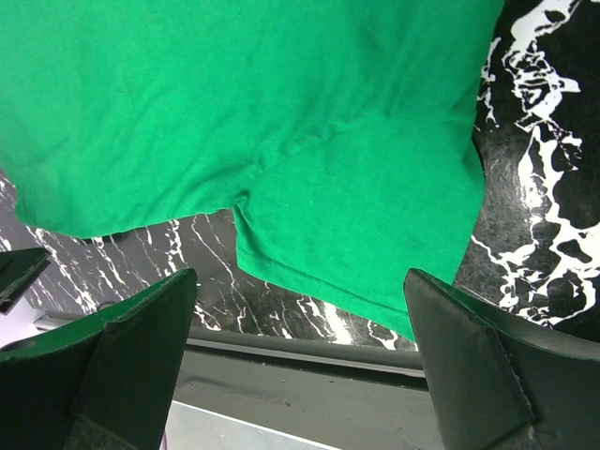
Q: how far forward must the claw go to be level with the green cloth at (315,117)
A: 11.8 centimeters
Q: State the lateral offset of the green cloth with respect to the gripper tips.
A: 0.9 centimeters to the right
